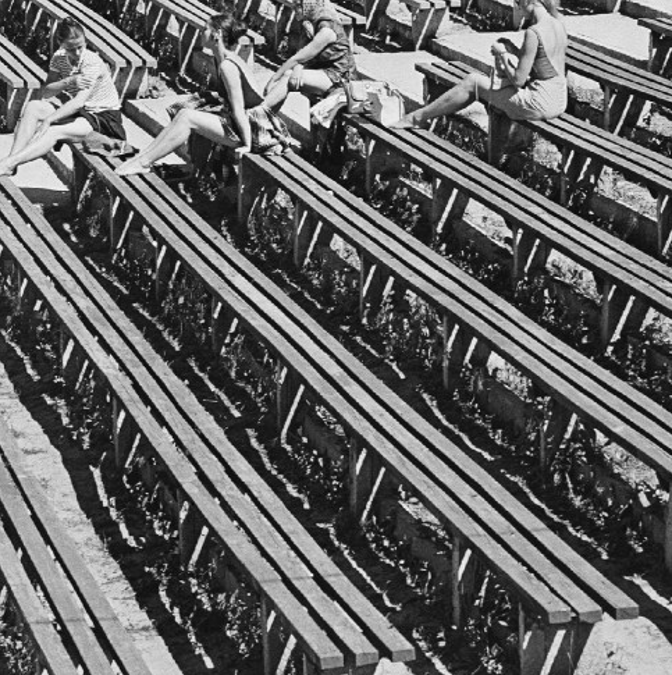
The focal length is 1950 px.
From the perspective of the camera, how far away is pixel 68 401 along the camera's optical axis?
8.50 meters

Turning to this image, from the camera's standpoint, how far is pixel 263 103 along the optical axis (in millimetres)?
10574

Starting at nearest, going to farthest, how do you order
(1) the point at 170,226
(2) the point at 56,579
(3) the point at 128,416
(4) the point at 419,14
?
1. (2) the point at 56,579
2. (3) the point at 128,416
3. (1) the point at 170,226
4. (4) the point at 419,14

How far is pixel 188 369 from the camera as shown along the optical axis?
28.8 ft

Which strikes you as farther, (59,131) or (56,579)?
(59,131)

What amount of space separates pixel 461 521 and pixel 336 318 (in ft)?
9.40

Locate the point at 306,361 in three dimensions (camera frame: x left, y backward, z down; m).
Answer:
(0.12, -7.82, 0.09)

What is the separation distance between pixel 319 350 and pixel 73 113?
3.49 metres

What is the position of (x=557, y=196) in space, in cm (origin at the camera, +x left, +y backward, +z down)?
(-116, -1022, -74)

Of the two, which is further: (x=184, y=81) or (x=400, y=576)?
(x=184, y=81)

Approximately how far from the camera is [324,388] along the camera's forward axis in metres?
7.48

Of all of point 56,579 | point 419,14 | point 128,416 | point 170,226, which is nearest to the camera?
point 56,579

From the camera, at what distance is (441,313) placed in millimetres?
8234

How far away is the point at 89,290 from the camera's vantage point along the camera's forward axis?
8911 millimetres

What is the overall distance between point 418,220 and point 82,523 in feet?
10.8

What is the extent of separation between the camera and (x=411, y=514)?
721cm

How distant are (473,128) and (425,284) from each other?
341 cm

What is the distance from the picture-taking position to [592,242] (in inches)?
343

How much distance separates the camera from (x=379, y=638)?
19.3 ft

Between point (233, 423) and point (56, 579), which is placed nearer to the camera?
point (56, 579)

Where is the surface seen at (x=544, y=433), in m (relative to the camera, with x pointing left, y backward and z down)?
(-0.80, -7.45, 0.37)

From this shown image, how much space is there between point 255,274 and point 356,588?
269 cm

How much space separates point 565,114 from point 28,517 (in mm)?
5142
